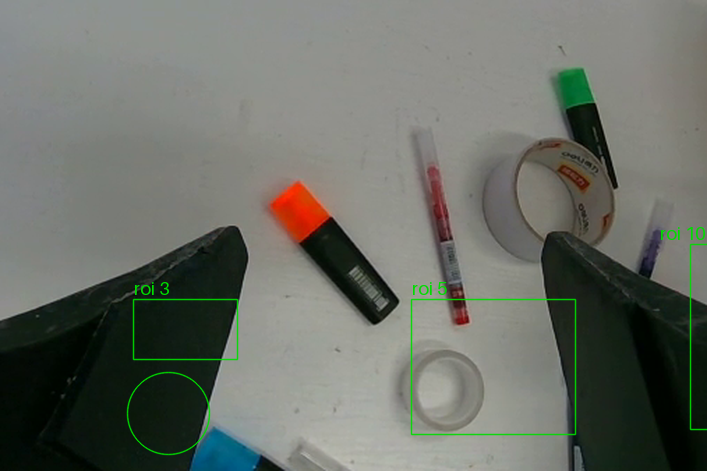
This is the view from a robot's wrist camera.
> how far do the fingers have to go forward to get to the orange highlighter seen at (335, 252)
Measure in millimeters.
about 105 millimetres
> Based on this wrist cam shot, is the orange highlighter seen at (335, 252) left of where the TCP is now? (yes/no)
yes
